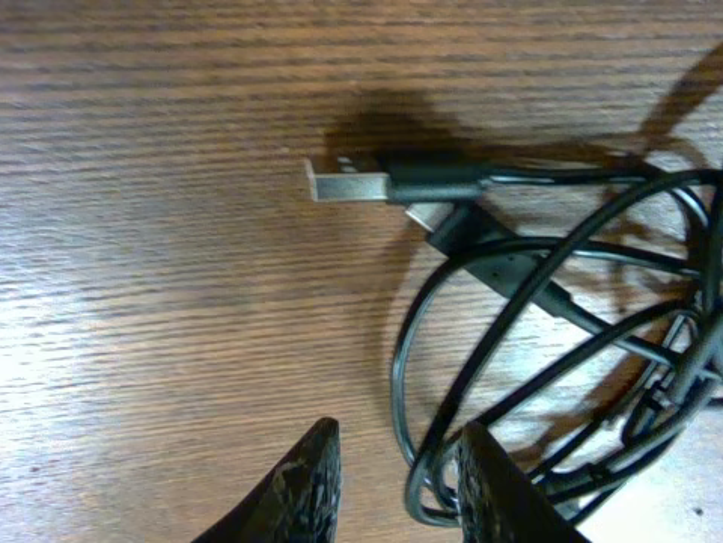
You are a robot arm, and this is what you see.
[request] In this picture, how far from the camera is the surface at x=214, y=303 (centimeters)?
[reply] 10.9 cm, roughly.
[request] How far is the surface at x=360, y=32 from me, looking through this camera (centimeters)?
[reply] It's 8.3 cm away.
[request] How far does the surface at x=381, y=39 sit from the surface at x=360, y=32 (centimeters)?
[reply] Estimated: 0.4 cm.
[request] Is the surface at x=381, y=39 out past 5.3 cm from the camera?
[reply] Yes.
